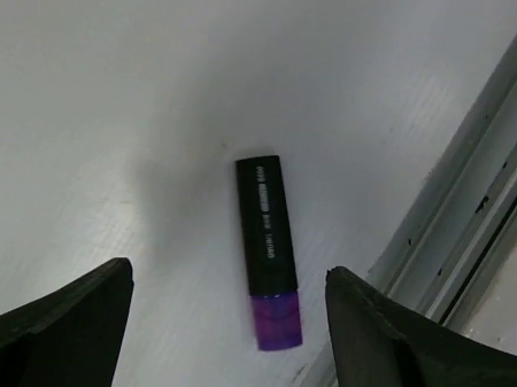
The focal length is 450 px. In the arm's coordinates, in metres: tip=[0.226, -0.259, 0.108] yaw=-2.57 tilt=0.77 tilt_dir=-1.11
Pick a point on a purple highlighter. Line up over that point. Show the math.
Purple highlighter: pixel (264, 253)
Spot straight below the gripper: (217, 232)
Error right in the picture ≈ 0.025 m
Error up in the picture ≈ -0.010 m
Picture right, in the arm's axes = (cos(yaw), sin(yaw)) = (cos(-2.57), sin(-2.57)) = (-0.841, -0.541)
Picture up, in the arm's axes = (-sin(yaw), cos(yaw)) = (0.541, -0.841)
Move = error right × picture right + error up × picture up = 0.025 × (-0.841, -0.541) + (-0.010) × (0.541, -0.841) = (-0.026, -0.005) m
Goal = tip + move = (0.226, -0.259) + (-0.026, -0.005) = (0.200, -0.264) m
Length of the move = √((-0.026)² + (-0.005)²) = 0.026 m
Lined up to begin with (within 0.02 m)? 0.026 ≥ 0.02, so no
